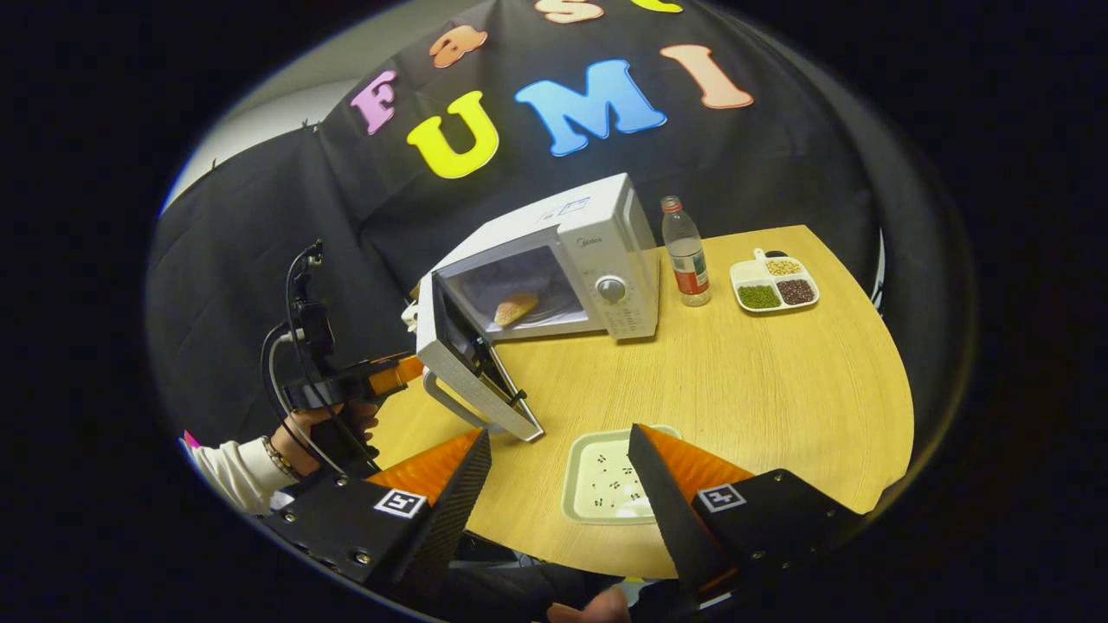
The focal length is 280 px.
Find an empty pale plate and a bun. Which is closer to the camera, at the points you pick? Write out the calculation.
Empty pale plate: at (605, 476), depth ≈ 30.1 cm
Bun: at (517, 305), depth ≈ 60.9 cm
Compare the depths: 30.1 < 60.9
Closer to the camera: empty pale plate
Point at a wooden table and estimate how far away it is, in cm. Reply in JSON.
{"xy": [763, 389], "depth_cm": 29.1}
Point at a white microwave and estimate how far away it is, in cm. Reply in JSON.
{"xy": [597, 234], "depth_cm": 35.8}
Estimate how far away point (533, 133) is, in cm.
63.5
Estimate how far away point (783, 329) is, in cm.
34.0
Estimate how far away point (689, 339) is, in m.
0.43
